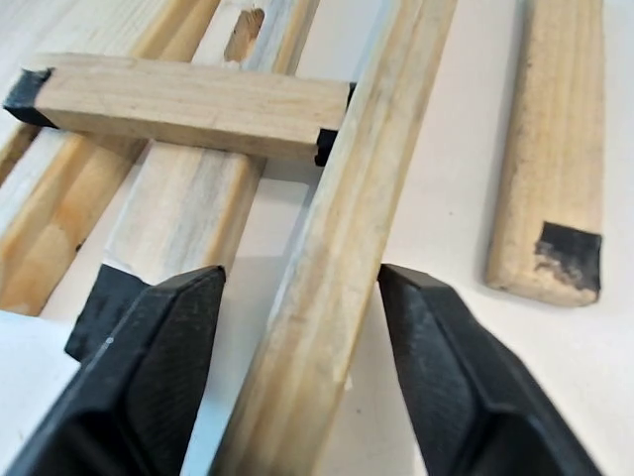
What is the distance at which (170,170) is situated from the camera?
111mm

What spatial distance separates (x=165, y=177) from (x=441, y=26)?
0.111m

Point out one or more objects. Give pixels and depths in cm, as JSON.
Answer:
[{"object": "outer leg", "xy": [347, 227], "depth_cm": 8.6}, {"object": "crossbar", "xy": [188, 98], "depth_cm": 10.6}]

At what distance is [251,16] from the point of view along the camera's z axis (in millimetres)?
134

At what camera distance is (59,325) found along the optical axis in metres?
0.115

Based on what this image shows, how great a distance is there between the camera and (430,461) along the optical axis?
0.218ft

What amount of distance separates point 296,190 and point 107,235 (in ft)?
0.268

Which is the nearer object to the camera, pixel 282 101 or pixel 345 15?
pixel 282 101

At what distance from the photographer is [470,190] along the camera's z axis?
0.113m

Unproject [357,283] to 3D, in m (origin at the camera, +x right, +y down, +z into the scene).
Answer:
(0.012, 0.008, 0.081)

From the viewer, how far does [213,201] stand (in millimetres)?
105

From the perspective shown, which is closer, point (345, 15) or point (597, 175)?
point (597, 175)

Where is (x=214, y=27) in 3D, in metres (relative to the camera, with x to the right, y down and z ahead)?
(-0.044, -0.101, 0.134)

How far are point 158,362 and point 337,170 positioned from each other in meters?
0.069

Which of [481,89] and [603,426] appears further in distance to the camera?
[481,89]

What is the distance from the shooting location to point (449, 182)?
0.116 metres

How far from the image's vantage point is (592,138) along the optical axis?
101 millimetres

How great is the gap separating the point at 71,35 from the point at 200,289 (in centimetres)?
14.5
